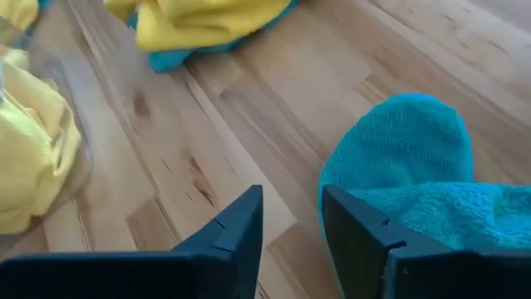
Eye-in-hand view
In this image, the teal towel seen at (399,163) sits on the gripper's right.
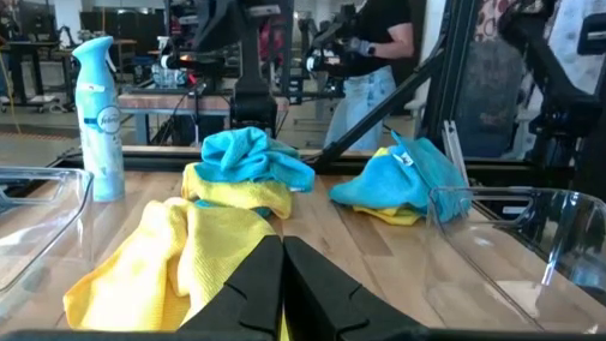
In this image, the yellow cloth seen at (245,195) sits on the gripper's left.
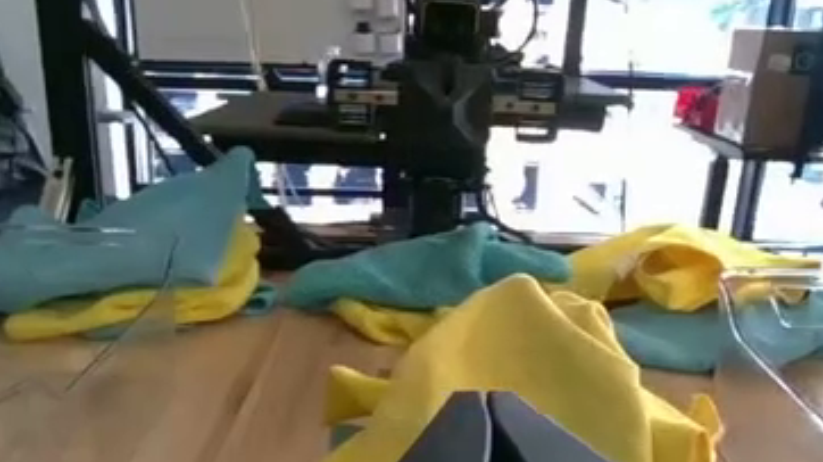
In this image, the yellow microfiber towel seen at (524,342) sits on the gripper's right.
